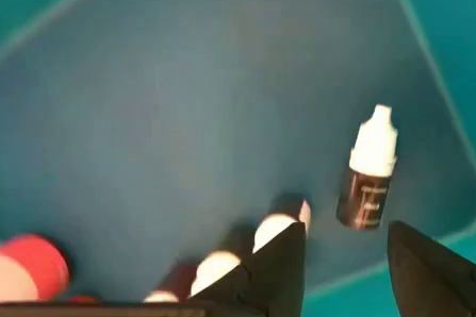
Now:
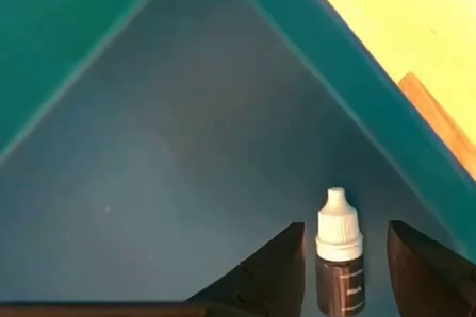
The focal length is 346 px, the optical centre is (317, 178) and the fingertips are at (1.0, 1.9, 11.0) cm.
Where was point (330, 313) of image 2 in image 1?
[348, 223]
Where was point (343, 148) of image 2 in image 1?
[399, 72]
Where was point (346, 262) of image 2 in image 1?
[374, 177]
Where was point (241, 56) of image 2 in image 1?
out of view
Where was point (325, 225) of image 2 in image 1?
[363, 138]
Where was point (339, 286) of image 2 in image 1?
[361, 199]
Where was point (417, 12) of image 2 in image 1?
out of view
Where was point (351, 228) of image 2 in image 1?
[389, 146]
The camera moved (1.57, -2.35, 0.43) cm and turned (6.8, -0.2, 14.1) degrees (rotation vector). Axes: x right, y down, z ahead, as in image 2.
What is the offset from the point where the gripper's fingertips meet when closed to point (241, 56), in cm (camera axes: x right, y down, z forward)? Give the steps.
Same point in image 1: out of view, so can't triangulate
Depth by eye ≈ 12.6 cm
Right of the camera = (x - centre x) * depth / focal length = (241 - 317) * 12.6 / 346 = -2.8 cm
Down from the camera = (y - centre y) * depth / focal length = (56 - 178) * 12.6 / 346 = -4.4 cm
Offset = (right, down, depth) - fingertips = (-2.8, -4.4, 12.6) - (1.0, 1.9, 11.0) = (-3.8, -6.3, 1.6) cm
Between the fingers? no
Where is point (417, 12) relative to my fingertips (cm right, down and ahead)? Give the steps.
Same point in image 1: out of view, so can't triangulate
Depth by eye ≈ 12.0 cm
Right of the camera = (x - centre x) * depth / focal length = (417 - 317) * 12.0 / 346 = 3.5 cm
Down from the camera = (y - centre y) * depth / focal length = (12 - 178) * 12.0 / 346 = -5.8 cm
Offset = (right, down, depth) - fingertips = (3.5, -5.8, 12.0) - (1.0, 1.9, 11.0) = (2.5, -7.7, 1.0) cm
Between the fingers? no
